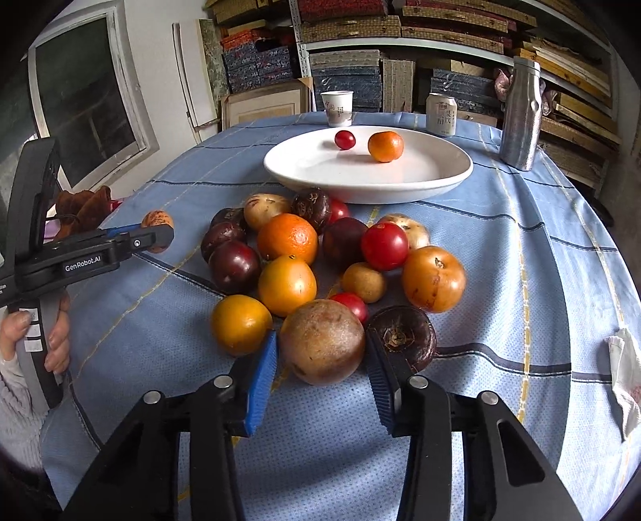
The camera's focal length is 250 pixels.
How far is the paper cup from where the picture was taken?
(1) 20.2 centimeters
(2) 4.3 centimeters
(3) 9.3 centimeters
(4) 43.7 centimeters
(4) 43.7 centimeters
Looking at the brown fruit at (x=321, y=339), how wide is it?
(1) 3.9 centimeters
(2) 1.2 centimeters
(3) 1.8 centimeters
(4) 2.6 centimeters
(1) 3.9 centimeters
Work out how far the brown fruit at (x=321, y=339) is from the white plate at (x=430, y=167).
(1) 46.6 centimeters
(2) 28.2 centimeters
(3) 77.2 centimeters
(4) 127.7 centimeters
(2) 28.2 centimeters
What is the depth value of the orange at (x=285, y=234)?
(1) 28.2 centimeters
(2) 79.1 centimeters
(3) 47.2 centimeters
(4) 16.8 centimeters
(4) 16.8 centimeters
